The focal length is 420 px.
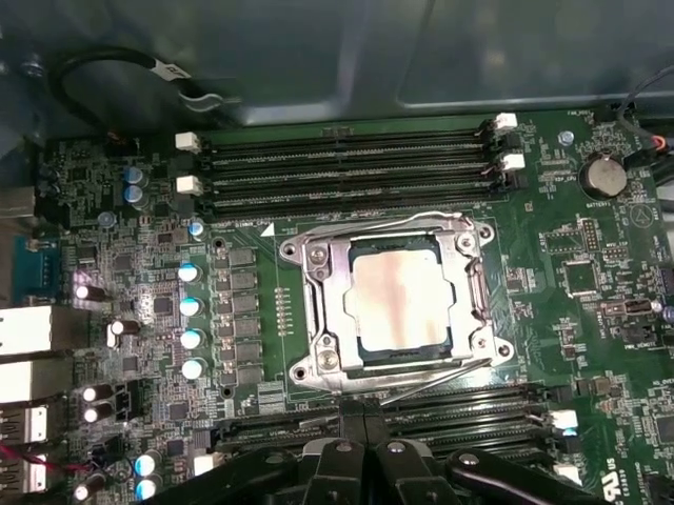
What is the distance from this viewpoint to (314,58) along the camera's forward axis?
0.164 m

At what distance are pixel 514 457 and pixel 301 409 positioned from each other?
0.094 metres

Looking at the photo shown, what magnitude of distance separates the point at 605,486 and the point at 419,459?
0.138 meters

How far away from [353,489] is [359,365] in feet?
0.305

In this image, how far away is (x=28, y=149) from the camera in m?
0.190

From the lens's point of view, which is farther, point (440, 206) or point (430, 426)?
point (440, 206)

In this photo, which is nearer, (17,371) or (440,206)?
(17,371)

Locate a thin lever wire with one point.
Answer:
[432,384]

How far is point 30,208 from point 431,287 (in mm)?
169

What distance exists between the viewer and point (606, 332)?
0.198m

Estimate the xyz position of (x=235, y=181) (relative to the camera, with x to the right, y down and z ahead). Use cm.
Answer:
(-4.7, -3.6, 19.7)

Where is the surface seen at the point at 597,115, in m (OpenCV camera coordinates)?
(0.138, -0.074, 0.217)

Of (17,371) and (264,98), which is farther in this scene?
(264,98)

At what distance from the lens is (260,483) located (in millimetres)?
97

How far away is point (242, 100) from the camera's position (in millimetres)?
188

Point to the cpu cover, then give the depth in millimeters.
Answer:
[463,276], 191 millimeters

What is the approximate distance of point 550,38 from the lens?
0.534 feet

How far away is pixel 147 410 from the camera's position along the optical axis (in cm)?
17.7

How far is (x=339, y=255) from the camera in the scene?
0.188 metres
